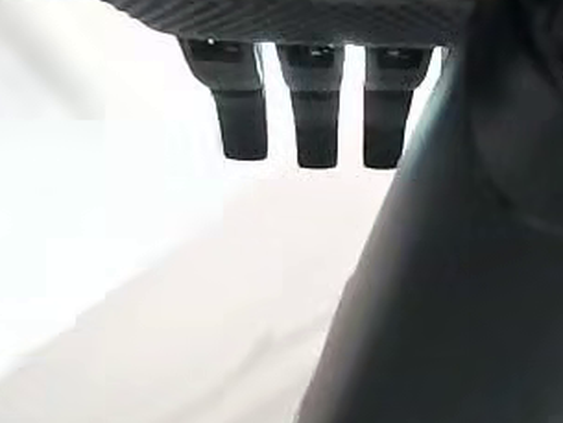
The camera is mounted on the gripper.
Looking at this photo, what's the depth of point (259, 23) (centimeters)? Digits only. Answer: 7.2
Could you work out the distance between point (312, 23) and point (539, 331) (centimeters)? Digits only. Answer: 4.8
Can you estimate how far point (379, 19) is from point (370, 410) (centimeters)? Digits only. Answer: 5.8
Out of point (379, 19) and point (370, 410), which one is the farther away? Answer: point (370, 410)
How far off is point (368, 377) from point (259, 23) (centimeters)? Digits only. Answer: 5.2
